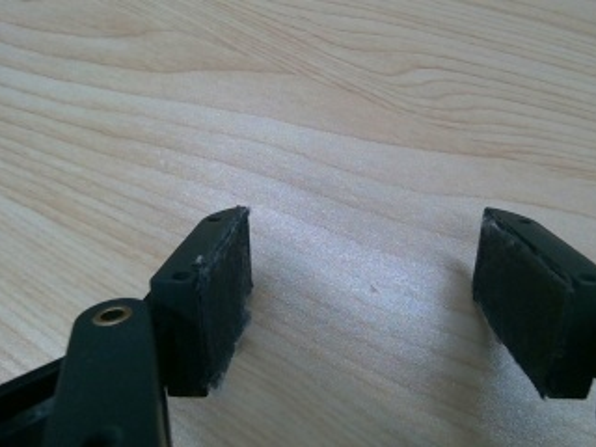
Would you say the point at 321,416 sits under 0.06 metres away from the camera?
No.
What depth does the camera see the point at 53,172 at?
0.132 metres.
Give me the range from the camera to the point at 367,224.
0.115 metres.
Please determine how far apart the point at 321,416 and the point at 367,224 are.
0.052 metres.
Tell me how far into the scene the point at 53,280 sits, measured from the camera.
0.114 metres.
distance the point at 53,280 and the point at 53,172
0.037 metres.
